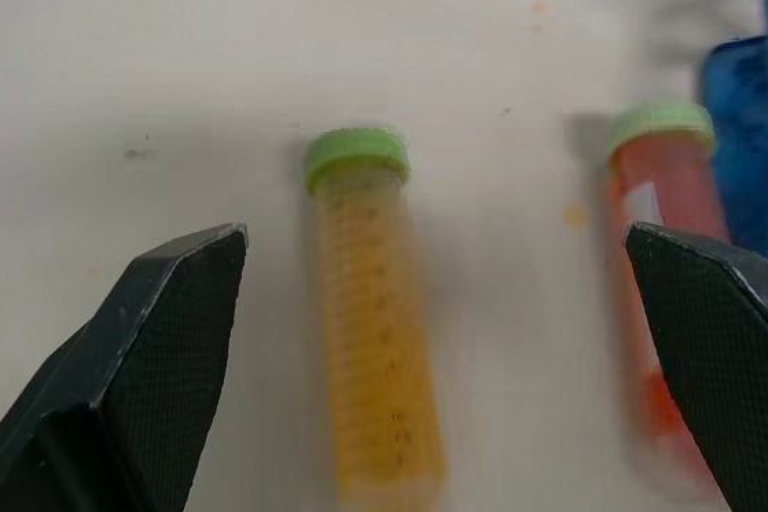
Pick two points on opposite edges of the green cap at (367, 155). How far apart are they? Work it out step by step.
True size ≈ 3.1 cm
Opposite edges: (305, 163), (406, 150)
Size in the image = √((406 − 305)² + (163 − 150)²) = 102 px
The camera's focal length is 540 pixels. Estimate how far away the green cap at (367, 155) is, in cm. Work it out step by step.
Distance from the camera = focal length × true size ÷ size in the image = 540 × 3.1 ÷ 102 = 16.4 cm
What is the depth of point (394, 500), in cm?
12.7
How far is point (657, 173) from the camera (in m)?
0.164
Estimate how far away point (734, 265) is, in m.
0.071
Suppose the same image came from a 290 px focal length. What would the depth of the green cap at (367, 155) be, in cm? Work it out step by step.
Distance from the camera = focal length × true size ÷ size in the image = 290 × 3.1 ÷ 102 = 8.8 cm
